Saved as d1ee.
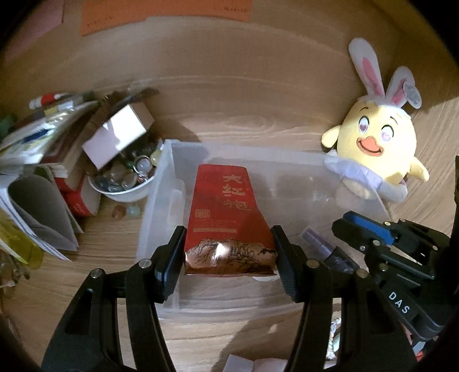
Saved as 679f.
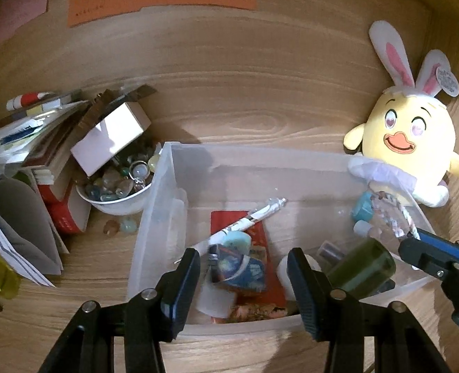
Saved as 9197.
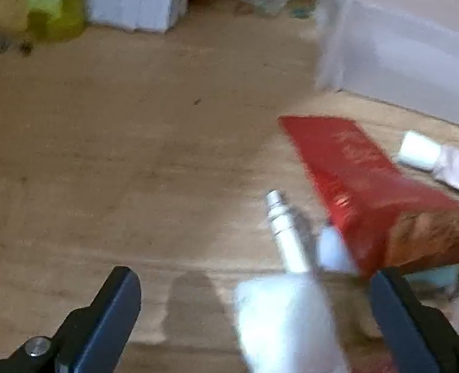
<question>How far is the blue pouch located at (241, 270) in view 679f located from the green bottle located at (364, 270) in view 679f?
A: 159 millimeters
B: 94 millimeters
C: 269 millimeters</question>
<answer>B</answer>
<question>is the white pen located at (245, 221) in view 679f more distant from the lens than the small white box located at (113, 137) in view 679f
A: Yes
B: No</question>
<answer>A</answer>
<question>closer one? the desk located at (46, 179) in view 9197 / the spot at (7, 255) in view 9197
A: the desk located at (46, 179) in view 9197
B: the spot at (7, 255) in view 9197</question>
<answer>B</answer>
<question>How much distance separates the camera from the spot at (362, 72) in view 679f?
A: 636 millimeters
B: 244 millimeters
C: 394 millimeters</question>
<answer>B</answer>
